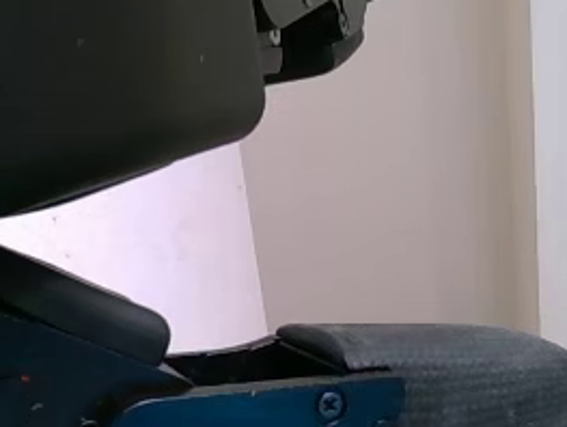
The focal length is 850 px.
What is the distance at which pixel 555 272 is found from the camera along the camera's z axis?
55.6cm

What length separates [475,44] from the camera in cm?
55.3

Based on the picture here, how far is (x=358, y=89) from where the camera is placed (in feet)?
1.874

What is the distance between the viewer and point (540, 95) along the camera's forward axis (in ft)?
1.733

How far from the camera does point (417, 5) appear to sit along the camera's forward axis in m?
0.553

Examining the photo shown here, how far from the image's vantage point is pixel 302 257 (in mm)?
606

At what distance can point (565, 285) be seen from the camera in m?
0.558

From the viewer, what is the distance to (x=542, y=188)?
0.543 m

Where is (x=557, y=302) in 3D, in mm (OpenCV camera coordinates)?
(174, 59, 559)

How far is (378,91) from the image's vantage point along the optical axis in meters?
0.570
